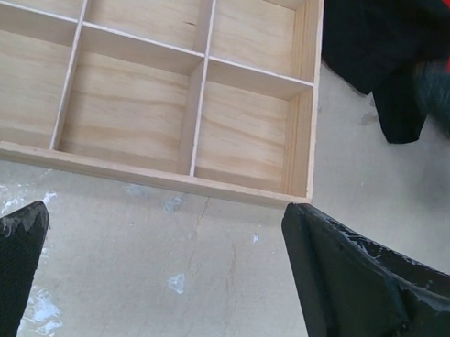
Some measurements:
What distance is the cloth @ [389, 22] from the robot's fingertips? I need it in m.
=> approx. 0.395 m
